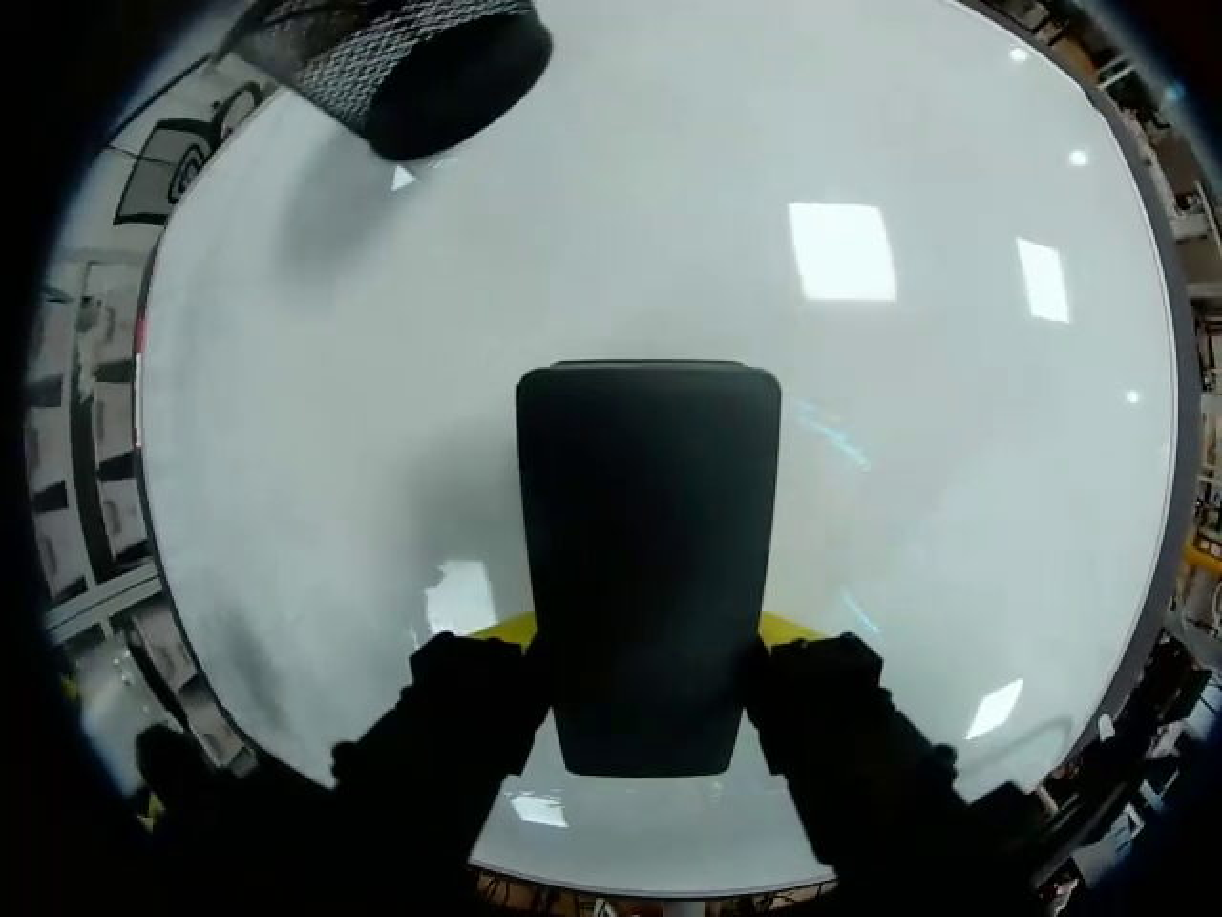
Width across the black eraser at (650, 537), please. 50 mm
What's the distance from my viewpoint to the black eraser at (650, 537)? 78 mm
